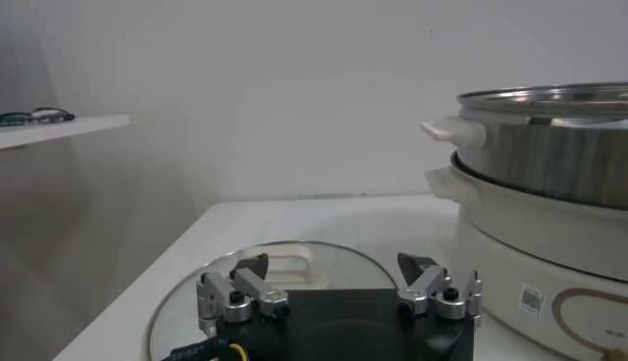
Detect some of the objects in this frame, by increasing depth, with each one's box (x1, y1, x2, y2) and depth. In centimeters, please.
1. stainless steel steamer pot: [422, 82, 628, 210], 22.7 cm
2. white electric cooker: [423, 82, 628, 361], 25.1 cm
3. glass pot lid: [146, 241, 396, 361], 35.6 cm
4. white wall shelf: [0, 115, 131, 149], 38.8 cm
5. glass pot lid: [458, 82, 628, 119], 40.6 cm
6. black eyeglasses: [0, 107, 76, 127], 52.1 cm

